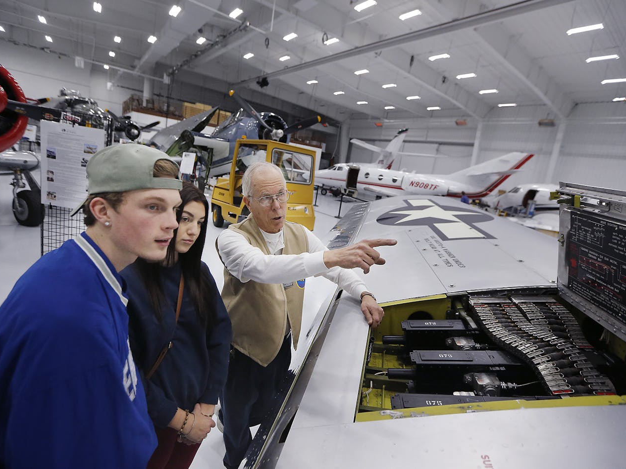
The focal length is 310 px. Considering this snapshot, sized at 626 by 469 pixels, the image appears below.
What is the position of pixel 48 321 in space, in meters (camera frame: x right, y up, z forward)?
(-0.53, -0.17, 0.59)

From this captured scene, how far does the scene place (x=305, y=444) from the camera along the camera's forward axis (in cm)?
94

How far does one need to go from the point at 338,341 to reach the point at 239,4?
13162 mm

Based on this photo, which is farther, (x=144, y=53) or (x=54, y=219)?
(x=144, y=53)

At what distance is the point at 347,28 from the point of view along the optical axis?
10741 millimetres

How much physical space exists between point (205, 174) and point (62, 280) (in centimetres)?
920

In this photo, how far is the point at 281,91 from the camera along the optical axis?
73.1 ft

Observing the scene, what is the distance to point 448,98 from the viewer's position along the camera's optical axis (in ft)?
50.0

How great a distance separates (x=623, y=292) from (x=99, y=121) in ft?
18.4

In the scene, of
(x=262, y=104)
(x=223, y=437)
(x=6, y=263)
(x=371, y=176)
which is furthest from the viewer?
(x=262, y=104)

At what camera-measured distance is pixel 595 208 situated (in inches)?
55.6

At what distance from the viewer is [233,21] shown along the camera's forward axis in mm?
11911

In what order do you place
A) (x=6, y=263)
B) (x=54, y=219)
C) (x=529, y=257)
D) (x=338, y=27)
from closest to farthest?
(x=529, y=257), (x=6, y=263), (x=54, y=219), (x=338, y=27)

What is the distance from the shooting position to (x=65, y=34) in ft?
55.5

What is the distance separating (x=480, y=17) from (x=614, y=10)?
3.42 meters

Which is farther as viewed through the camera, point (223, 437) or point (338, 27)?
point (338, 27)

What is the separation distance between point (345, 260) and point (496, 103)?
64.0 ft

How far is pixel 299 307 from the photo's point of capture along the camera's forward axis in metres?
1.76

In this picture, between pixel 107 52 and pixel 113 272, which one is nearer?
pixel 113 272

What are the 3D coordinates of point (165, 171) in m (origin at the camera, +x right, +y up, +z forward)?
(-0.40, 0.17, 0.82)

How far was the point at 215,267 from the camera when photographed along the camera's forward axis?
470 cm

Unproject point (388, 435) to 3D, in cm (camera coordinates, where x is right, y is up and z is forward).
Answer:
(23, -62, 97)

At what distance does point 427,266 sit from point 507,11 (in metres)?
7.91
